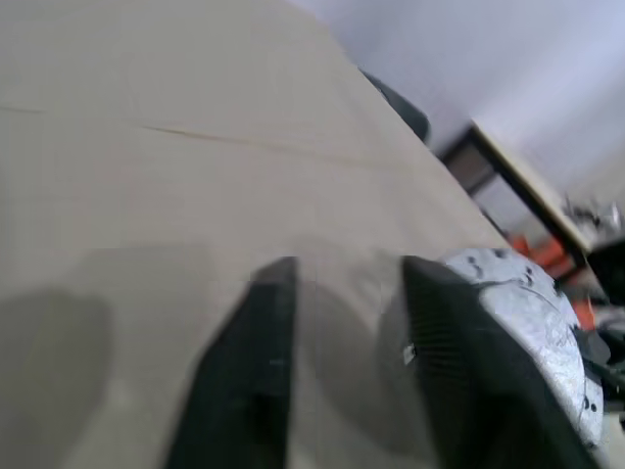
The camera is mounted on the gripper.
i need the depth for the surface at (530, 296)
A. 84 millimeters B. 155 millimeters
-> B.
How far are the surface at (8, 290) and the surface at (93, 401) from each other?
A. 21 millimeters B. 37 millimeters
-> B.
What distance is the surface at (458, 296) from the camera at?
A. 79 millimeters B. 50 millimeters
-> A.
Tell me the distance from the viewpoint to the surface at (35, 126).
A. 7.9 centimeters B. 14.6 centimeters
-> B.
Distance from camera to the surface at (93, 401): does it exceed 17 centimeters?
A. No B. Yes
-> A.
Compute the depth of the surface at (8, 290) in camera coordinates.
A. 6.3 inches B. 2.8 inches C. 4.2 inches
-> C.
